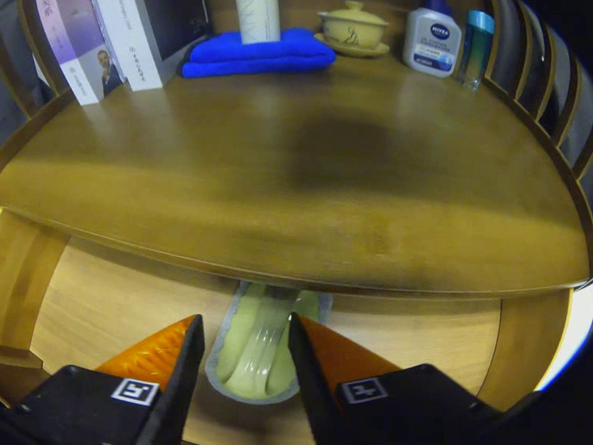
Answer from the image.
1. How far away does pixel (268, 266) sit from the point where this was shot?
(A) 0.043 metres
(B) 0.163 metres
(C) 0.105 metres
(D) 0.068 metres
C
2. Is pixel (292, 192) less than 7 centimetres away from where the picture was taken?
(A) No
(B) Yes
A
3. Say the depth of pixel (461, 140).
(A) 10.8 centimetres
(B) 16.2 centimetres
B
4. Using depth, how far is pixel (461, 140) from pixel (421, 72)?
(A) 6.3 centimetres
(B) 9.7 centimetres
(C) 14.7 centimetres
C
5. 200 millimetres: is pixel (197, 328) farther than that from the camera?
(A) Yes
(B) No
B
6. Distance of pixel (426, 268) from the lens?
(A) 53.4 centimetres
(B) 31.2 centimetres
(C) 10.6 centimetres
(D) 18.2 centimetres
C
